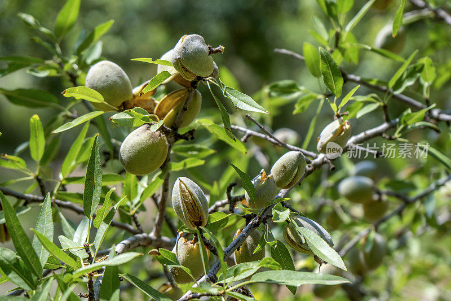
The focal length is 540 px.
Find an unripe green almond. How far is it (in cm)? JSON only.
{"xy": [189, 203], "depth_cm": 38.0}
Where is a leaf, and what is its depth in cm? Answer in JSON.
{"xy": [297, 278], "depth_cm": 33.1}
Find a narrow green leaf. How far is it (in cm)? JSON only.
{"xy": [93, 181], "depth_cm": 38.1}
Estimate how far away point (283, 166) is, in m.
0.401
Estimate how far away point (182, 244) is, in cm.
39.7
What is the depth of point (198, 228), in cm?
38.6
